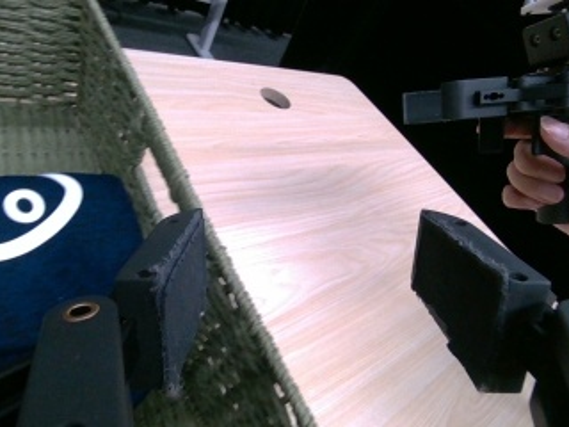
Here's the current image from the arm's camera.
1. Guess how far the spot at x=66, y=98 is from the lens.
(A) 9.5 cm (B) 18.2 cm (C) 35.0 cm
C
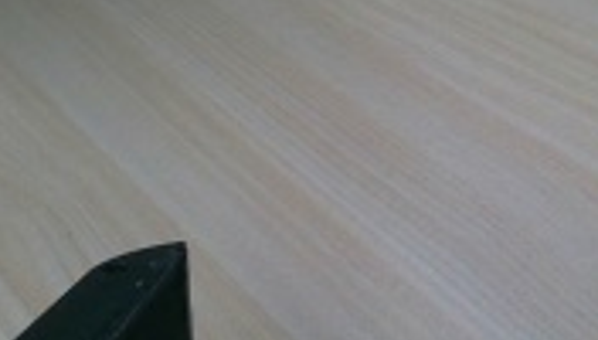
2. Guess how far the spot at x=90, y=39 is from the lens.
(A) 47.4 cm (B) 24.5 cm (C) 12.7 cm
B
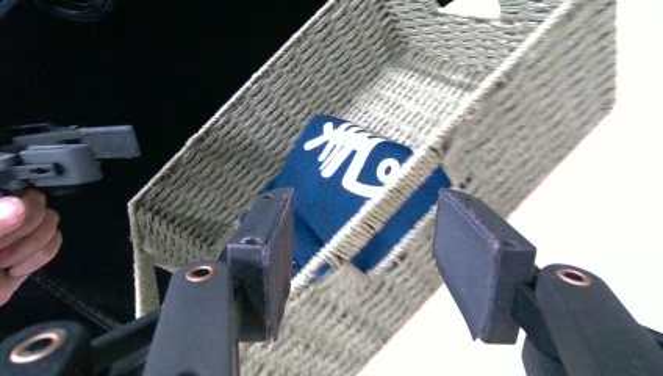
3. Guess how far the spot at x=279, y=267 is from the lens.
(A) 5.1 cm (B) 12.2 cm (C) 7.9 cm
C
